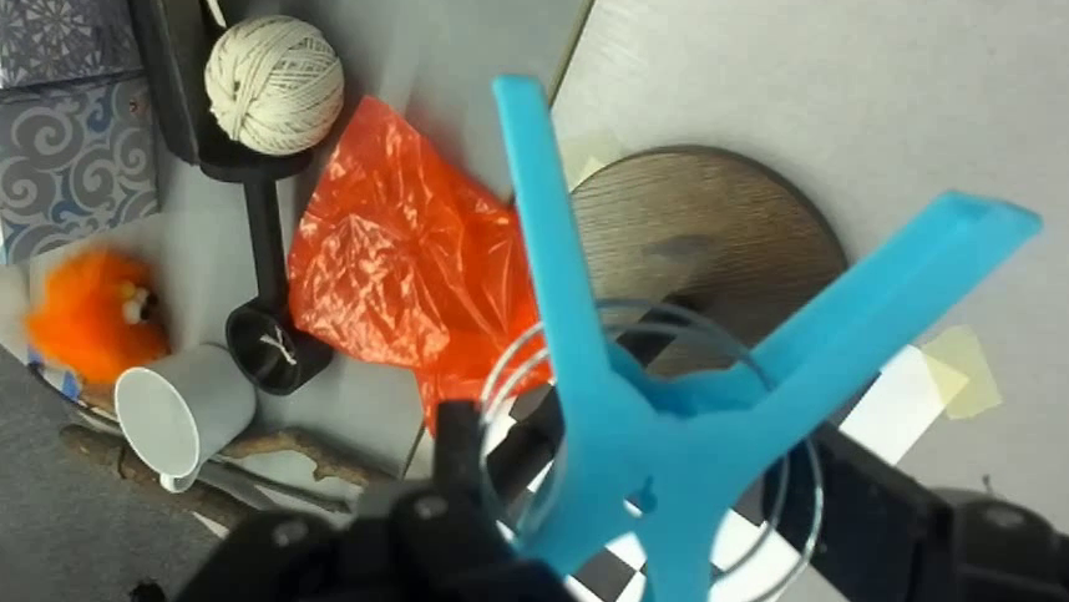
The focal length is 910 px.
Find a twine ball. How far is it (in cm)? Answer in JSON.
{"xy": [274, 70], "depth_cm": 52.0}
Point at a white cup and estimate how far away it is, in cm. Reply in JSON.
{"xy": [185, 398], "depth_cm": 67.2}
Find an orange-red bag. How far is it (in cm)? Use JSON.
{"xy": [406, 257], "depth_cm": 56.5}
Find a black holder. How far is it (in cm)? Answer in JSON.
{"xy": [279, 354], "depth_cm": 64.6}
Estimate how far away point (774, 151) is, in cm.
45.1
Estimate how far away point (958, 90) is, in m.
0.399
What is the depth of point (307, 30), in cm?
53.5
